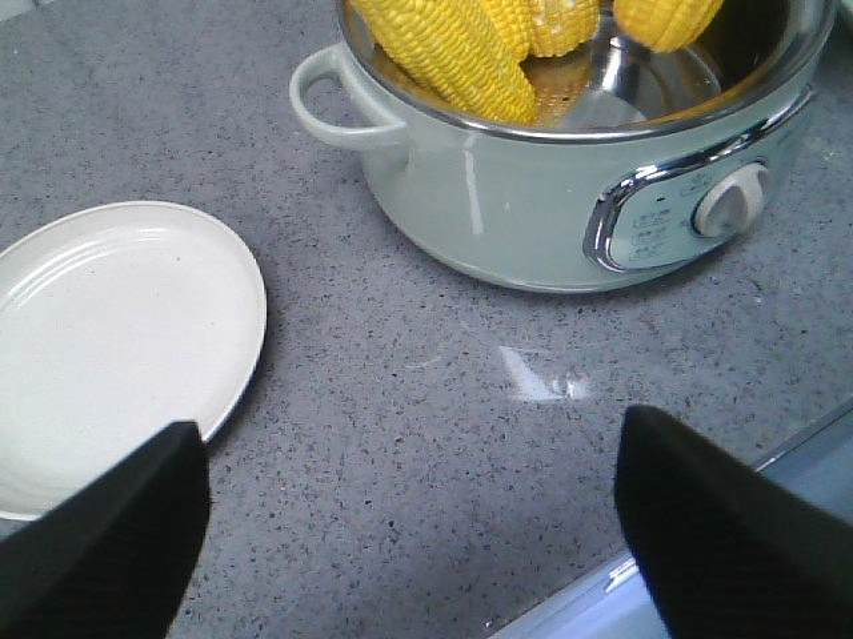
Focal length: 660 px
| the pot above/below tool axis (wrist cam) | Up by 2.3 centimetres. |
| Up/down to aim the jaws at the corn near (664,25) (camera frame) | Up. |
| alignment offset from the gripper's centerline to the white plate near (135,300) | Left by 16.3 centimetres and down by 8.2 centimetres. |
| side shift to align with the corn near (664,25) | Right by 13.1 centimetres. |
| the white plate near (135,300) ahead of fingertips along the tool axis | 27.6 centimetres. |
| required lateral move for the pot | Right. |
